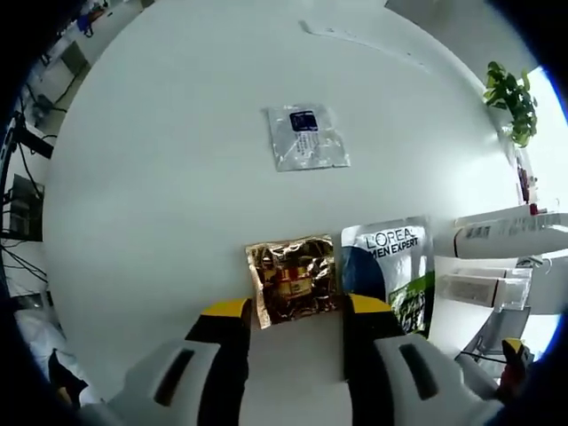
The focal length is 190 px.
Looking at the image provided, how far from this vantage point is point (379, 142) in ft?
0.524

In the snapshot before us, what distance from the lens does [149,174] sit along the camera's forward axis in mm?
125

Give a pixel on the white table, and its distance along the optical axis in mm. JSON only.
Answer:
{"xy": [159, 177], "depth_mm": 126}

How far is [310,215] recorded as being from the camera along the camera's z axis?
13.9cm

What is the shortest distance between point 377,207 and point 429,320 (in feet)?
0.510

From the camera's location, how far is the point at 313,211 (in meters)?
0.140

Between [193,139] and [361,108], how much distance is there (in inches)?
6.52

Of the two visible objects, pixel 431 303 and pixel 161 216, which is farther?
pixel 431 303

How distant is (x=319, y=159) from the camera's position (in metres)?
0.147

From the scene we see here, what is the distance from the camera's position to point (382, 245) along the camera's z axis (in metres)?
0.142

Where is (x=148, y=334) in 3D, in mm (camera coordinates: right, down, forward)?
(-124, 108, 105)

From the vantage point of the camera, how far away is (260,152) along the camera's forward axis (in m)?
0.141

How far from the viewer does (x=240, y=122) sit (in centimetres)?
14.2

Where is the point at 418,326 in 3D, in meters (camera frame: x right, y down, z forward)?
(0.144, 0.124, 0.140)

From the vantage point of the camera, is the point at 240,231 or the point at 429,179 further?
the point at 429,179

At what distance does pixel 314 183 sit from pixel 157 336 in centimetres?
19.2

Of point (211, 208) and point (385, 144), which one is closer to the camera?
point (211, 208)

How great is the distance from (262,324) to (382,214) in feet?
0.434
